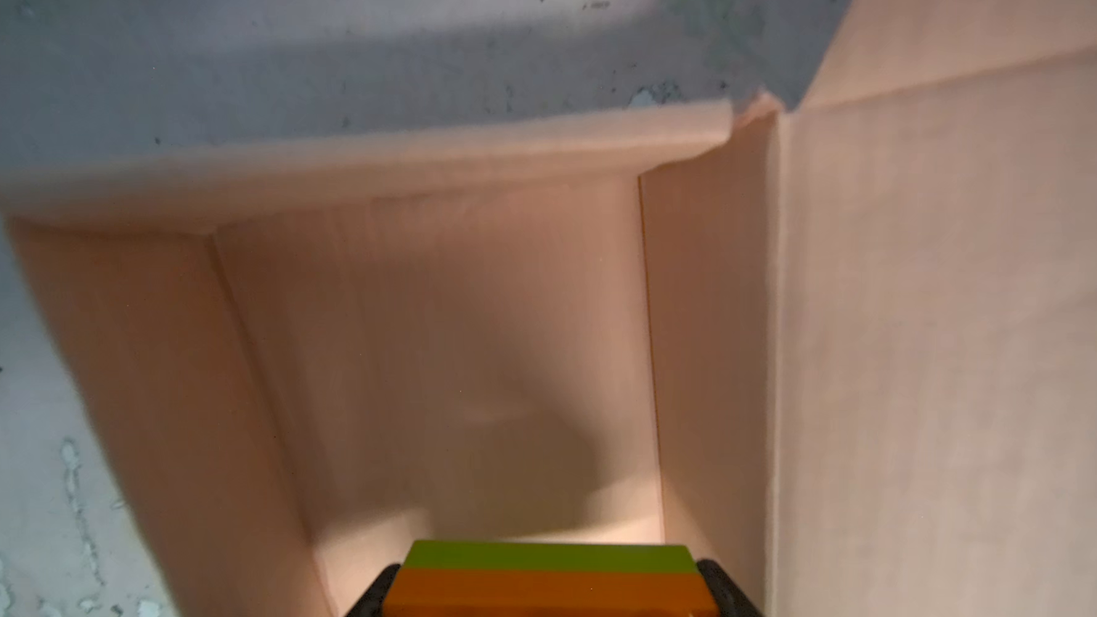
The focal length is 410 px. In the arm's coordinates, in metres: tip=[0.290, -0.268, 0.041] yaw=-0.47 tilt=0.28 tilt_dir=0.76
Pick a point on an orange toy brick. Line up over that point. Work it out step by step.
Orange toy brick: pixel (486, 608)
Spot straight below the gripper: (543, 581)
Gap right in the picture: about -0.012 m
Gap up in the picture: about 0.010 m (measured in the arm's xy plane; from this camera angle, the point appears below the landing spot)
Picture right, in the arm's axes = (cos(yaw), sin(yaw)) = (cos(-0.47), sin(-0.47)) = (0.892, -0.453)
Picture up, in the arm's axes = (-sin(yaw), cos(yaw)) = (0.453, 0.892)
Move = gap right * picture right + gap up * picture up = -0.012 * (0.892, -0.453) + 0.010 * (0.453, 0.892) = (-0.006, 0.014) m
New position = tip + move = (0.290, -0.268) + (-0.006, 0.014) = (0.284, -0.254) m
Length of the move = sqrt((-0.006)^2 + 0.014^2) = 0.015 m
Lined up already (within 0.02 m)? 0.015 < 0.02, so yes
